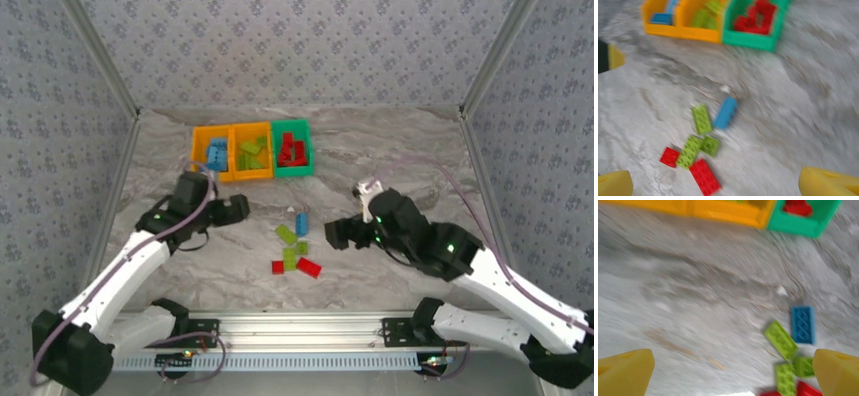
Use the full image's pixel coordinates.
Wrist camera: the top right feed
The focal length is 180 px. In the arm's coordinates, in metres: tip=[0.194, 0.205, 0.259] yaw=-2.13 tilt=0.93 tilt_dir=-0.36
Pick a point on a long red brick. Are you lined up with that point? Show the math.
Long red brick: at (704, 178)
Going straight down, the gripper lands at: (753, 191)
Gap right in the image ≈ -0.081 m
Gap up in the image ≈ 0.024 m
Image right, in the arm's axes = (cos(yaw), sin(yaw)) = (cos(-2.13), sin(-2.13)) = (-0.531, -0.848)
Image up, in the arm's axes = (-sin(yaw), cos(yaw)) = (0.848, -0.531)
Move = gap right × image right + gap up × image up = -0.081 × (-0.531, -0.848) + 0.024 × (0.848, -0.531) = (0.063, 0.056) m
Target = tip + move = (0.194, 0.205) + (0.063, 0.056) = (0.257, 0.261) m
Length of the move = √(0.063² + 0.056²) = 0.084 m
Lined up (within 0.02 m)? 0.084 ≥ 0.02, so no
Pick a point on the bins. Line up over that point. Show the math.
Bins: at (749, 41)
Going straight down, the gripper lands at: (753, 191)
Gap right in the image ≈ 0.030 m, ignoring height (the point only appears left of the landing spot because of the viewpoint)
Gap up in the image ≈ 0.296 m
Image right, in the arm's axes = (cos(yaw), sin(yaw)) = (cos(-2.13), sin(-2.13)) = (-0.531, -0.848)
Image up, in the arm's axes = (-sin(yaw), cos(yaw)) = (0.848, -0.531)
Move = gap right × image right + gap up × image up = 0.030 × (-0.531, -0.848) + 0.296 × (0.848, -0.531) = (0.235, -0.183) m
Target = tip + move = (0.194, 0.205) + (0.235, -0.183) = (0.429, 0.022) m
Length of the move = √(0.235² + (-0.183)²) = 0.298 m
Lined up before the move (within 0.02 m)? 0.298 ≥ 0.02, so no
